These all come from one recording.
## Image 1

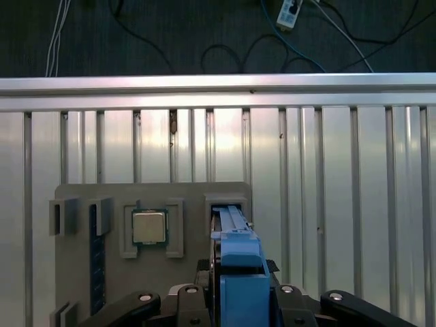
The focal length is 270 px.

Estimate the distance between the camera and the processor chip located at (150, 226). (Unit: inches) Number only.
10.7
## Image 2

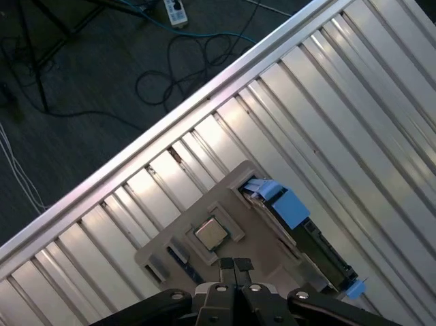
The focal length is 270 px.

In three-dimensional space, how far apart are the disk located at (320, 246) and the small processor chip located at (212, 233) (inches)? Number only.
6.3
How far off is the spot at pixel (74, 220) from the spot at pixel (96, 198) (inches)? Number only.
1.7
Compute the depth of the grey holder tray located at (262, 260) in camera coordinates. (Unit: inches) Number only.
14.5
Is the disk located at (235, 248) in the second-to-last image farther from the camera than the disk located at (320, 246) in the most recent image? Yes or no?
no
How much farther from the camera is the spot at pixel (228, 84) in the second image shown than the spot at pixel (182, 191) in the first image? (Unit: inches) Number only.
4.0
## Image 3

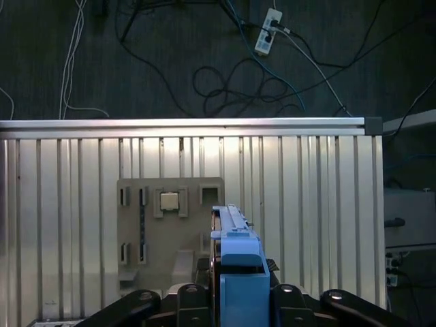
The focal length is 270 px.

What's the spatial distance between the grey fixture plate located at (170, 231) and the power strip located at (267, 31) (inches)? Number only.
48.7
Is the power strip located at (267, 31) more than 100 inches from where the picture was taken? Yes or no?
no
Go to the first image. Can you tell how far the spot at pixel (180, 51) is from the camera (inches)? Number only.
45.0
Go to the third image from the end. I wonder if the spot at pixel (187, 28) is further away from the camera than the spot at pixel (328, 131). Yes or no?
yes
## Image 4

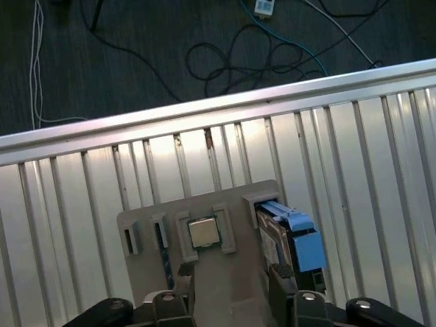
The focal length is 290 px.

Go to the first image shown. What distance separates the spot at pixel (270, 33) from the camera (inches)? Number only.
45.3
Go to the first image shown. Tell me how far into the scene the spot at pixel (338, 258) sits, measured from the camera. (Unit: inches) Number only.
11.6
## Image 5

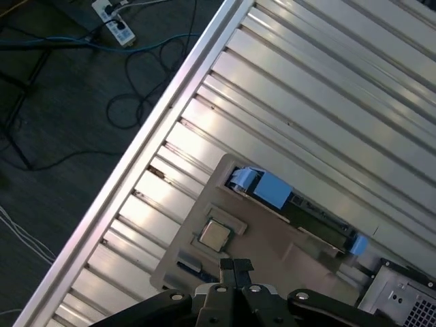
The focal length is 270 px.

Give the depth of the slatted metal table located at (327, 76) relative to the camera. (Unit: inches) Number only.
15.2
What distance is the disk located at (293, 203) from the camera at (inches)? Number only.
8.8
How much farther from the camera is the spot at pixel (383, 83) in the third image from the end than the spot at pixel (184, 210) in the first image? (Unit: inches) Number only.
45.5
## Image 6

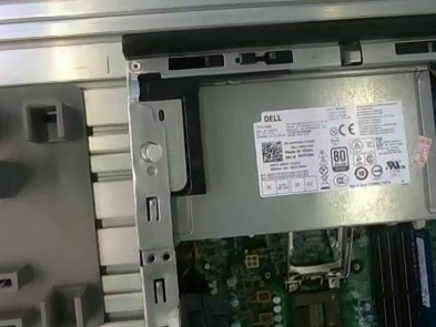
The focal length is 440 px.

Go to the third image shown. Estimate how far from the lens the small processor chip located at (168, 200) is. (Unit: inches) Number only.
20.3
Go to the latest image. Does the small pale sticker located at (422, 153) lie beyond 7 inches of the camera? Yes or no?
yes
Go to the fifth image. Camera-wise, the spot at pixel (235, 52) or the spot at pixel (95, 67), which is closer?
spot at pixel (235, 52)
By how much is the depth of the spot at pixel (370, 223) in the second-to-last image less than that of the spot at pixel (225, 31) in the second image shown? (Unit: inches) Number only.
33.7
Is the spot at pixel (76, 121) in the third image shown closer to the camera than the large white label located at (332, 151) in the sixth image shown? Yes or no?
no
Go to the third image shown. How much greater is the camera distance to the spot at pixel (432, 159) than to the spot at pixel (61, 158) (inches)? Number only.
36.8
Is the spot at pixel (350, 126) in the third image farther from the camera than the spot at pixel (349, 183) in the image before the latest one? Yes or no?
yes
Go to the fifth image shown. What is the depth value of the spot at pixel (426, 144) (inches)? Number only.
15.3
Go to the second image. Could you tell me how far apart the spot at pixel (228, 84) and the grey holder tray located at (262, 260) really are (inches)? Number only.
9.9
